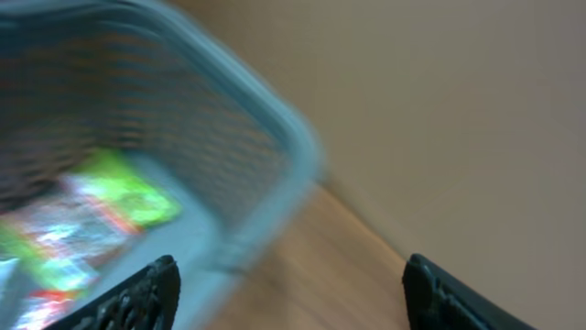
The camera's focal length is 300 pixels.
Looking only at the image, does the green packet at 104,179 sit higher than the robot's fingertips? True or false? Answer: true
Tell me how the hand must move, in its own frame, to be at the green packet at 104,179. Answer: left 0.273 m, down 0.132 m and forward 0.303 m
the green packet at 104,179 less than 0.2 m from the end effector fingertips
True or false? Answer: false
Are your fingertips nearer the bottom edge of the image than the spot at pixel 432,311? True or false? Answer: false
